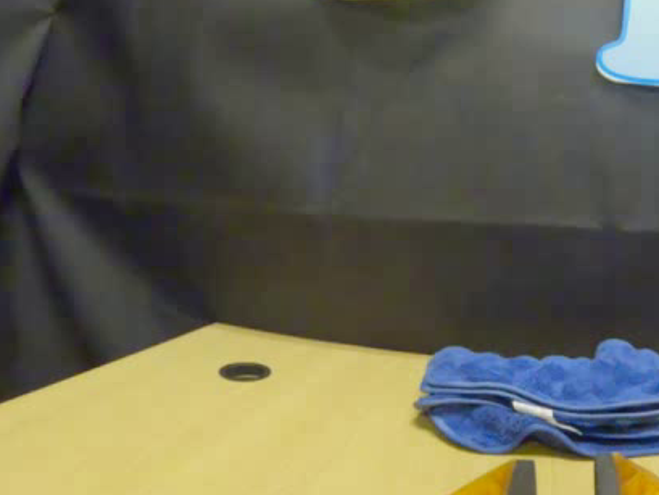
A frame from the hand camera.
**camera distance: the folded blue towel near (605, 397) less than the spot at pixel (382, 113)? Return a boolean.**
true

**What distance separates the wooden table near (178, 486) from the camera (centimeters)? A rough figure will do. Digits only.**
34

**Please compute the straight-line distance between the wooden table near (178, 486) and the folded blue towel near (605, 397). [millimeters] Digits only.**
369

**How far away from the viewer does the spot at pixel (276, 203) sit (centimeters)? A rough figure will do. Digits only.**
65

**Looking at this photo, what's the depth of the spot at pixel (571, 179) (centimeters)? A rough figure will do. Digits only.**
51

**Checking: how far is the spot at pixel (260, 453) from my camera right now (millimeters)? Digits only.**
398

